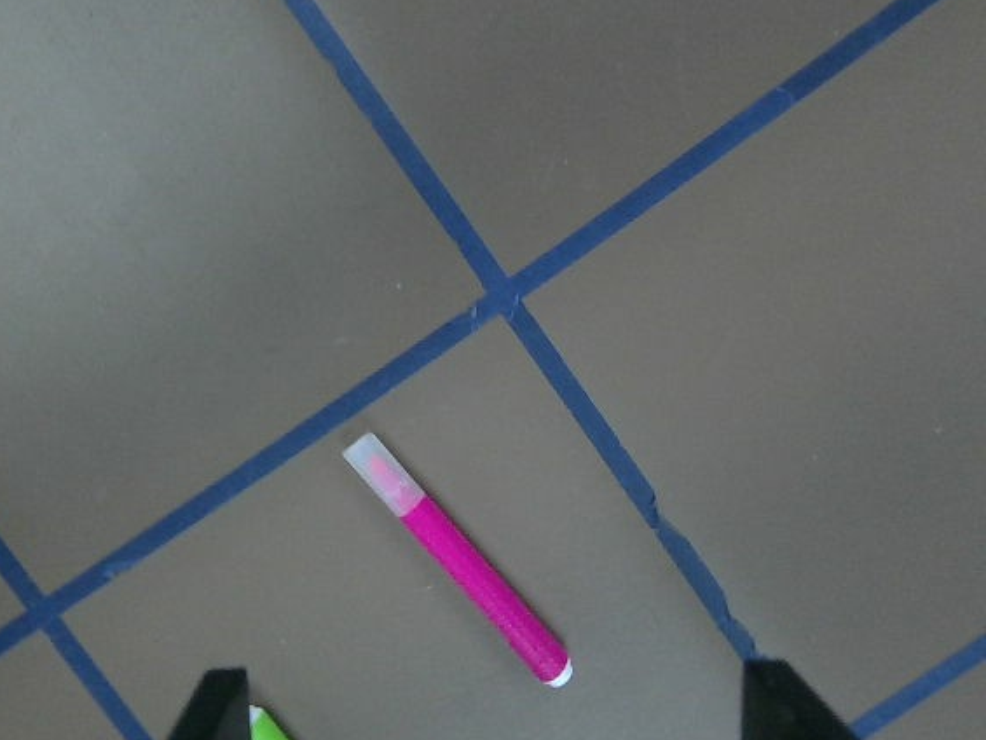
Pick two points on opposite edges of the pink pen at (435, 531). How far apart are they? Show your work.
Physical size ≈ 13.4 cm
Edge pixels: (357, 442), (566, 680)
Size in the image = √((566 - 357)² + (680 - 442)²) = 317 px
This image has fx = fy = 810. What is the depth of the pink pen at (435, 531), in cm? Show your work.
Depth = focal length × physical size / size in the image = 810 × 13.4 / 317 = 34.2 cm
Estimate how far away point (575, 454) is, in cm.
33.7
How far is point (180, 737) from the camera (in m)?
0.121
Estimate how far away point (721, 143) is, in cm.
32.3
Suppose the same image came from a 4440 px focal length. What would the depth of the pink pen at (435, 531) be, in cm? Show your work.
Depth = focal length × physical size / size in the image = 4440 × 13.4 / 317 = 187.7 cm
